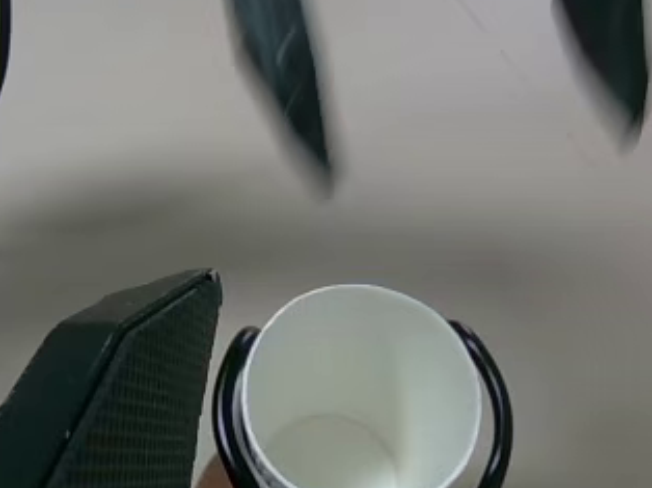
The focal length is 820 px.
how much farther is the point at (x=626, y=69) compared to the point at (x=117, y=341)
No need to be exact. Reply in plain English.
I'd say 0.12m.
Find the depth of the point at (x=189, y=283). No need to be exact. Reply in plain English.
Approximately 0.10m.
Estimate the true distance between the point at (x=189, y=283) and the point at (x=117, y=341). No need to be exact. Reply in plain English.
Somewhere around 0.02m.
Tell me the distance between the camera and the point at (x=642, y=77). No need to be exact. Reply in plain English.
I'd estimate 0.20m.
Of the point at (x=306, y=63) and the point at (x=221, y=252), which lies nearer to the camera? Reply in plain English.
I'd say the point at (x=306, y=63).
